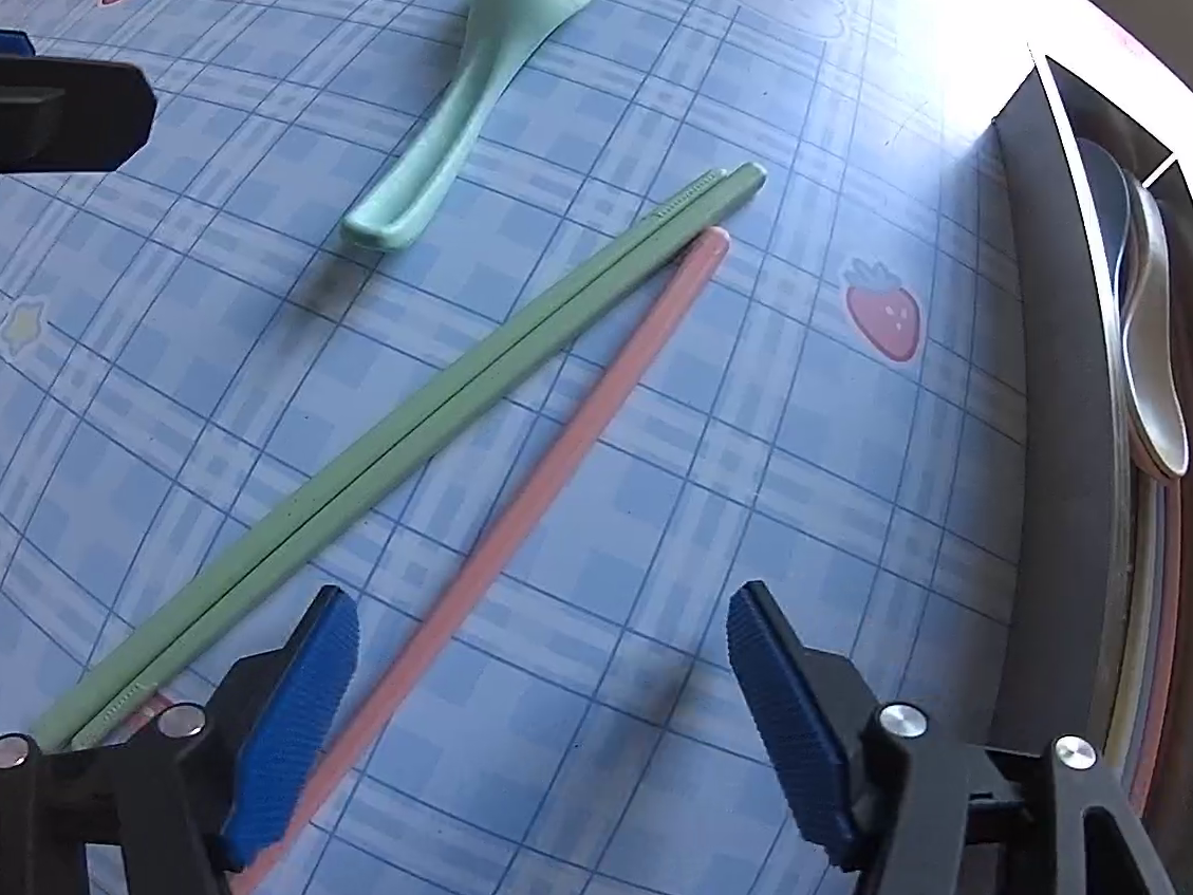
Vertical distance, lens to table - 13.3 cm.
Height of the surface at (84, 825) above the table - 6.0 cm.
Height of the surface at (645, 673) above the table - 0.0 cm.
